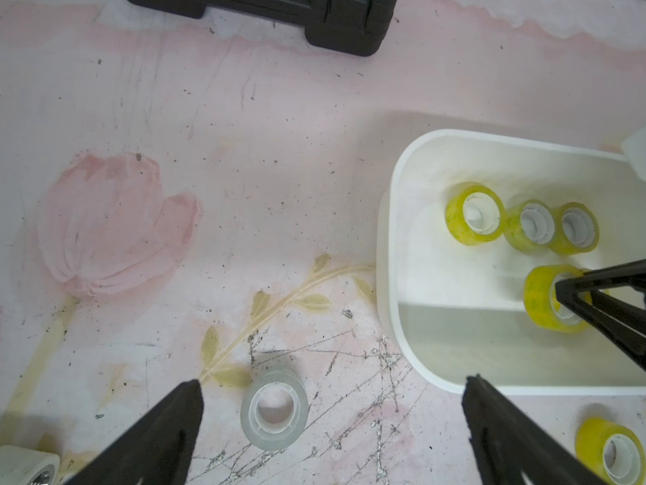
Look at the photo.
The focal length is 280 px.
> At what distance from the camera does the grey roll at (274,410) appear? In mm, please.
about 212 millimeters
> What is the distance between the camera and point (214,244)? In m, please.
about 0.226 meters
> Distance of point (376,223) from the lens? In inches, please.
about 9.7 inches
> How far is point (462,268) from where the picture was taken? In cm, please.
about 24.5 centimeters
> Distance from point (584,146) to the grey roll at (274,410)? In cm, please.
about 39.1 centimeters
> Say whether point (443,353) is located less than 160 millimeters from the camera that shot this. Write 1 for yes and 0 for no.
0
